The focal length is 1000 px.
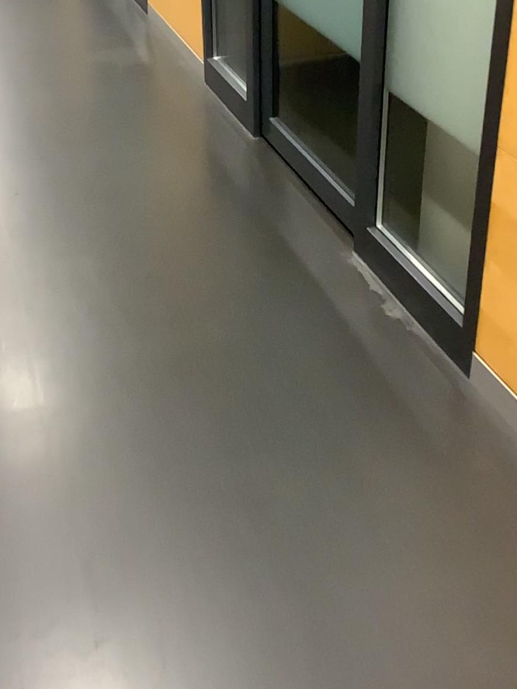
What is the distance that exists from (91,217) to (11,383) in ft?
2.74

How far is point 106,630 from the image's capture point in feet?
5.81

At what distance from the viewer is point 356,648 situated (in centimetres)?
174

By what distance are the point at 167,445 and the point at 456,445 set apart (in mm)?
605

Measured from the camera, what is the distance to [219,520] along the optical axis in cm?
199

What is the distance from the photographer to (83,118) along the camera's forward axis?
370 centimetres

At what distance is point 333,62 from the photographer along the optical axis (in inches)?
149

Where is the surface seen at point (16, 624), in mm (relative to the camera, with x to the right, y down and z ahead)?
(-419, 482, 1775)

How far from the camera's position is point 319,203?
3073 millimetres

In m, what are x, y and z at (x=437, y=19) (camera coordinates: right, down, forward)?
(0.40, -0.71, 2.18)

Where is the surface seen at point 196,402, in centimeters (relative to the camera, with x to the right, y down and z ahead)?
(-14, 13, 230)

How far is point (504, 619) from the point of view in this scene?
5.88 ft

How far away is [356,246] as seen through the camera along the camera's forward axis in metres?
2.85

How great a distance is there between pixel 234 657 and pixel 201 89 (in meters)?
2.69

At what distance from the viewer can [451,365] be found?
2.38 meters
